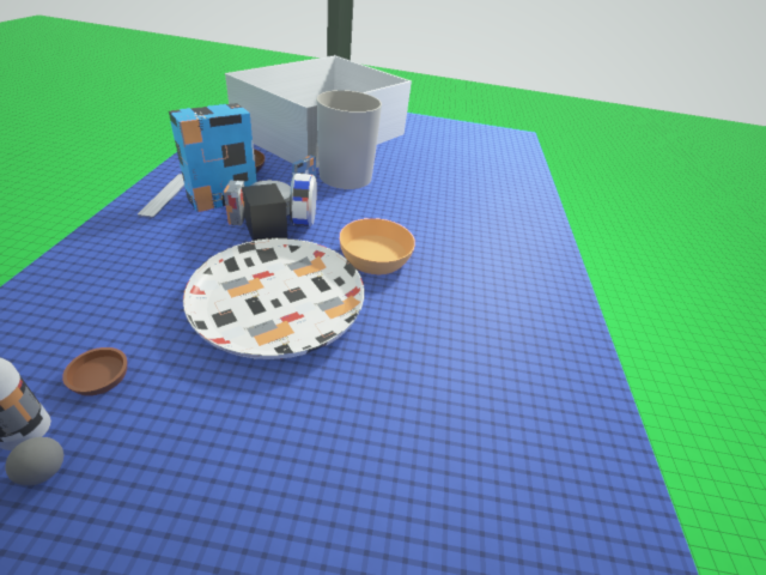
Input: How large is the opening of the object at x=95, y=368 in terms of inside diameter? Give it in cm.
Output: 5.3
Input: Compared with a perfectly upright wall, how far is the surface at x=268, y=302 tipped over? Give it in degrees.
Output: 90
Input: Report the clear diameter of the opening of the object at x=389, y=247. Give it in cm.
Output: 11.6
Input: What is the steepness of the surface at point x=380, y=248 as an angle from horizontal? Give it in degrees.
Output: 0
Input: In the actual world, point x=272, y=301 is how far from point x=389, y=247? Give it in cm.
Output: 21.8
